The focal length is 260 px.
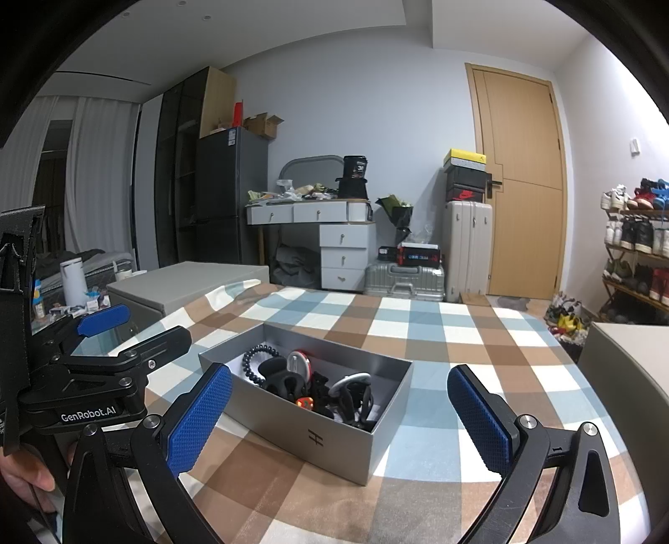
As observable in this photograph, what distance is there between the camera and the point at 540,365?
280 millimetres

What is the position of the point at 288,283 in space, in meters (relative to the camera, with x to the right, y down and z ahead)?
(-0.419, -0.057, 2.014)

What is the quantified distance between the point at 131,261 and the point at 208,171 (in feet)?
3.399

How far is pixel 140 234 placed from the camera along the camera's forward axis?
233.8cm

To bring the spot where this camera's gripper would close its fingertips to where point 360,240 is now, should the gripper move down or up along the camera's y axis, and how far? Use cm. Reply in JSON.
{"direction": "up", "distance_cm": 37.3}

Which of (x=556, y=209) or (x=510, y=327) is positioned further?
(x=556, y=209)

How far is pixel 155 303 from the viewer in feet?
1.363

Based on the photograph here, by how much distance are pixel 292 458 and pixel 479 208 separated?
1644 mm

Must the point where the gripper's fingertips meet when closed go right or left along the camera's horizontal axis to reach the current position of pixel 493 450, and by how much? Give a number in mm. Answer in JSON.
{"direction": "right", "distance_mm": 48}

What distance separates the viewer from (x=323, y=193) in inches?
71.17

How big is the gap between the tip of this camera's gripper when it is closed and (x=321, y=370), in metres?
0.147

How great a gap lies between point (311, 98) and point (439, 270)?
1.940 metres

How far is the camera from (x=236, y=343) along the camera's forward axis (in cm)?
26.4

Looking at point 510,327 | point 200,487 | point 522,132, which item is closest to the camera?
point 200,487

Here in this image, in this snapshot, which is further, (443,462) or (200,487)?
(443,462)

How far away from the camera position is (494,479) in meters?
0.138

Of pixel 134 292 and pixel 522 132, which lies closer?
pixel 134 292

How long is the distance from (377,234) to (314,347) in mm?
1885

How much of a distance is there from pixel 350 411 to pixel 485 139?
2.311 m

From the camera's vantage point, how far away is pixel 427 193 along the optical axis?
1.917 meters

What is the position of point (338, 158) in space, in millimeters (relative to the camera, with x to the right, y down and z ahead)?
(-24, -1100, 1956)

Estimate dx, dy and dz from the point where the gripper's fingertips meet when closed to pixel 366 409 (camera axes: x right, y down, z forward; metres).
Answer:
(0.020, 0.063, 0.072)

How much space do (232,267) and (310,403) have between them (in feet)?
1.966

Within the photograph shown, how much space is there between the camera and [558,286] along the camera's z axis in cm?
172.6

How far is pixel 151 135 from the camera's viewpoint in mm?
1957

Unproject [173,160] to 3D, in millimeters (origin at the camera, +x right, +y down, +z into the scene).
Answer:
(-1738, -1346, 1998)

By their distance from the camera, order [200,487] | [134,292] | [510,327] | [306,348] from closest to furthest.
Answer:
[200,487] < [306,348] < [510,327] < [134,292]
